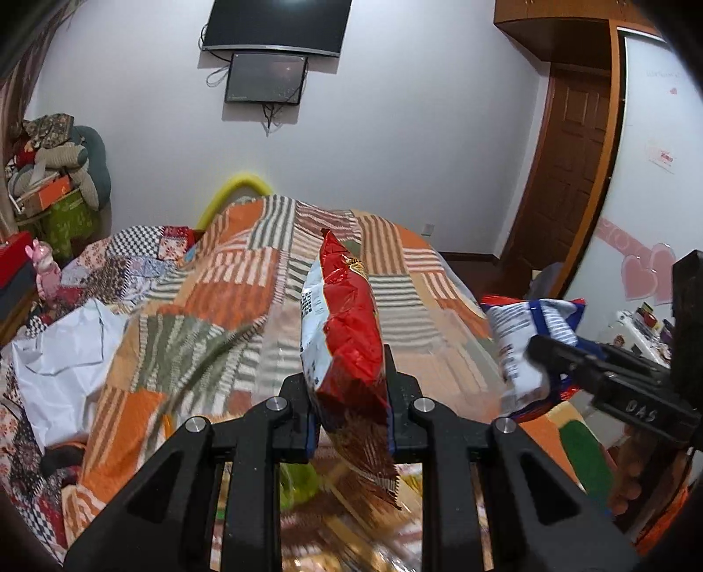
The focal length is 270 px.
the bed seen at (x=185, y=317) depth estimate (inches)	13.0
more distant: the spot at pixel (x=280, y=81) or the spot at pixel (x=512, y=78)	spot at pixel (x=512, y=78)
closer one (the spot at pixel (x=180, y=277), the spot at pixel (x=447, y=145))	spot at pixel (x=180, y=277)
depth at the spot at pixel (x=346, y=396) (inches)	3.1
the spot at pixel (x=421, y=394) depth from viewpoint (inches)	3.4
